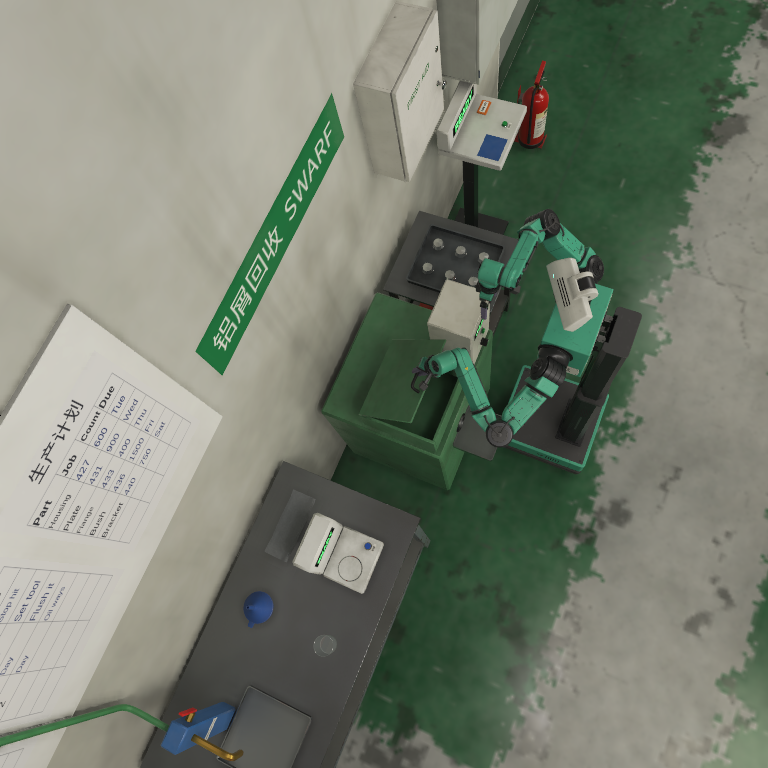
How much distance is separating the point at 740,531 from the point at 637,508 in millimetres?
471

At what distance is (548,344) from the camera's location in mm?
2100

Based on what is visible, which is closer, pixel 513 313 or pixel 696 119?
pixel 513 313

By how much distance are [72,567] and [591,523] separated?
242.3 cm

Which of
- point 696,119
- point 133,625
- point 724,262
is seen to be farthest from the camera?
point 696,119

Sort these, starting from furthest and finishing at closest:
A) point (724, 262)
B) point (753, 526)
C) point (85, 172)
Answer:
point (724, 262), point (753, 526), point (85, 172)

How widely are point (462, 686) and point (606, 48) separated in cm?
381.0

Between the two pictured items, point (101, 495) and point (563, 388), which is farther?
point (563, 388)

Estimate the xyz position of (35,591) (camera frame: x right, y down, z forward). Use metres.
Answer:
(-0.780, 0.464, 1.461)

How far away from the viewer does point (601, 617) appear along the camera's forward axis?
10.052ft

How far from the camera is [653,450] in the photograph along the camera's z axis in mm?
3274

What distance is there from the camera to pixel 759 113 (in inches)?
149.62

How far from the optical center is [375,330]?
2.833m

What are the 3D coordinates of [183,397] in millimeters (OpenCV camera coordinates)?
(-542, 36, 1764)

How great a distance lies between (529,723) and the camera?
296.4 centimetres

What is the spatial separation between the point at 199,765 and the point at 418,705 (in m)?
1.110

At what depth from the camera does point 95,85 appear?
3.801 ft

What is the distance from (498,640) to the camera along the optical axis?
3092 mm

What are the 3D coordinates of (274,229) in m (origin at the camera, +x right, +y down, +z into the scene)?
(-0.326, -0.460, 1.944)

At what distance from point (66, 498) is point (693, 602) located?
277.0 centimetres

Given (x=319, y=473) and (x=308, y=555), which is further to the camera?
(x=319, y=473)

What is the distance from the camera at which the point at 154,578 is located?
6.550 feet

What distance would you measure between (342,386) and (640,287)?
1841mm
